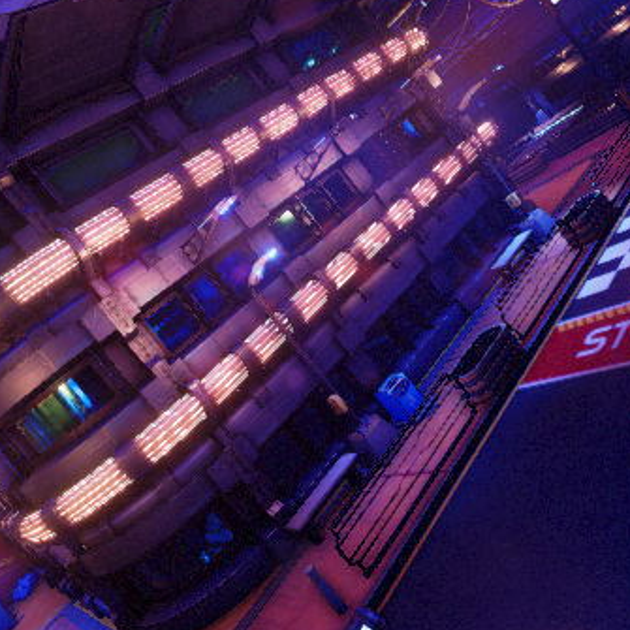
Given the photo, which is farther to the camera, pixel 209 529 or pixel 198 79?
pixel 198 79

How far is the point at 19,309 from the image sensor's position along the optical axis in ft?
43.7

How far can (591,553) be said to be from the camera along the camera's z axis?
920 centimetres

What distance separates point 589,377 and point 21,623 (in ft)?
87.6

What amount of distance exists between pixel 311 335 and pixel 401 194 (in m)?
5.98

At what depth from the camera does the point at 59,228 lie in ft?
44.6

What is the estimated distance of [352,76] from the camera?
2011 centimetres

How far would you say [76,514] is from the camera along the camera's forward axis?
45.7ft

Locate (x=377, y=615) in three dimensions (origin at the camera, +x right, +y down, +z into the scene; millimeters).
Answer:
(1081, 5301, 11175)

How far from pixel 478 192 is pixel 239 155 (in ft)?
34.8

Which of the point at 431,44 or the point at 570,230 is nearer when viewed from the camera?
the point at 570,230

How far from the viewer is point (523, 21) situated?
4760cm

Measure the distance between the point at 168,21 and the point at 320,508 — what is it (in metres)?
13.6

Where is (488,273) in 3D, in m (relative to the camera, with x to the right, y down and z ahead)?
(6.30, -1.60, 22.22)

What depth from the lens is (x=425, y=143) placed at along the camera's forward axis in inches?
917

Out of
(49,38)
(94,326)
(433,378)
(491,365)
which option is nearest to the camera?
(49,38)

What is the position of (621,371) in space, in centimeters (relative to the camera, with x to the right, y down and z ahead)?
(620, 109, 1254)

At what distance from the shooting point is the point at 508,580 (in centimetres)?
989

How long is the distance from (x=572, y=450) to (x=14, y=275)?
12014 mm

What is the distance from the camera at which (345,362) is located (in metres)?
18.3

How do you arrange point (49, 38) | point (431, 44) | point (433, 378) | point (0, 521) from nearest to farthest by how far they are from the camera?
point (49, 38)
point (433, 378)
point (0, 521)
point (431, 44)

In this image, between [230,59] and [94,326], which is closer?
[94,326]

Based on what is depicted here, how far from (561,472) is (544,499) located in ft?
2.06
